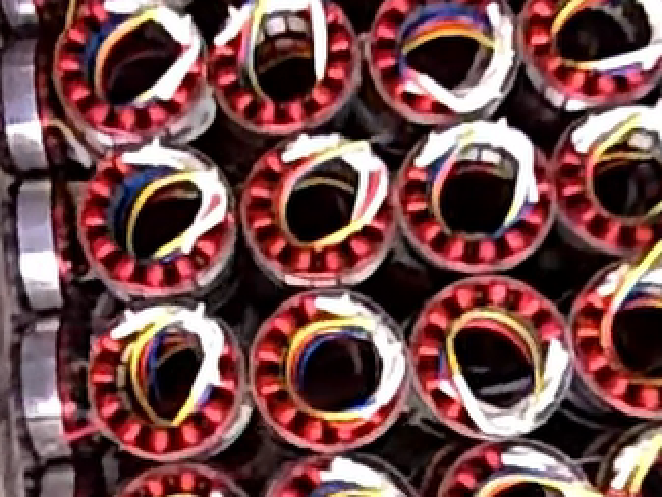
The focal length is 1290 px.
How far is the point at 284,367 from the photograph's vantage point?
2.395ft

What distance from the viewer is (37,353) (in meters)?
0.778

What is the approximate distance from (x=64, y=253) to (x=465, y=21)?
28.3 cm

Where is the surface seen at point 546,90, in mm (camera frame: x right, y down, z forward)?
(126, -92, 757)

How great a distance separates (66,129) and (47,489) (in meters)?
0.219

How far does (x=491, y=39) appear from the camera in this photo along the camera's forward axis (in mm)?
727

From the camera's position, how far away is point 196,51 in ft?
2.339

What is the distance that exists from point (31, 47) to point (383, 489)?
0.338m

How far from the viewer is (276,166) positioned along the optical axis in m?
0.733

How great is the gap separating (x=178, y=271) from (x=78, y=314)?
112 millimetres

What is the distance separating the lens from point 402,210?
72.6cm

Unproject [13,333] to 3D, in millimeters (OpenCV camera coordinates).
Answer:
(-195, 52, 791)

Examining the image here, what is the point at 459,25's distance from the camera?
2.471 ft

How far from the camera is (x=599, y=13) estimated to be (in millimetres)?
800

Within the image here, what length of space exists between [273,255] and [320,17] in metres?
0.140

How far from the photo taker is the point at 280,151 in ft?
2.405

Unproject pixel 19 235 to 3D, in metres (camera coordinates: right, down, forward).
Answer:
(-0.189, -0.008, 0.780)
